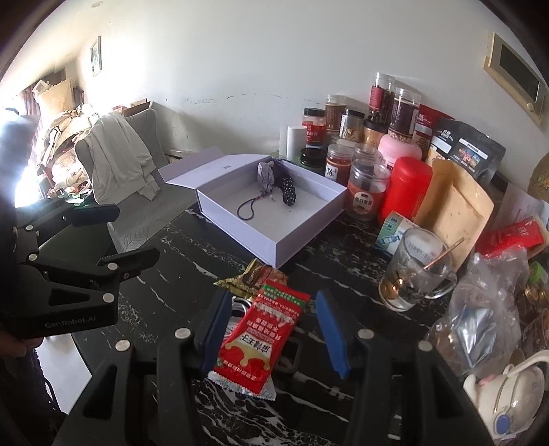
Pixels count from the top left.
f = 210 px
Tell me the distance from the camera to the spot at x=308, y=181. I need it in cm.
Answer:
48.9 centimetres.
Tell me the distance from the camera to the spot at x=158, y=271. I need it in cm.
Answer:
33.5 centimetres.
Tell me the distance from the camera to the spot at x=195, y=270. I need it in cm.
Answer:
34.1 centimetres.
